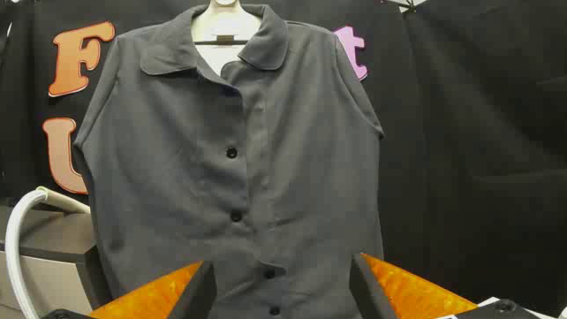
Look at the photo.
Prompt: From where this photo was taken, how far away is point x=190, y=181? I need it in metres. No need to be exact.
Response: 0.37 metres

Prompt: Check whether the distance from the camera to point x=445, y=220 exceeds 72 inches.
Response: No

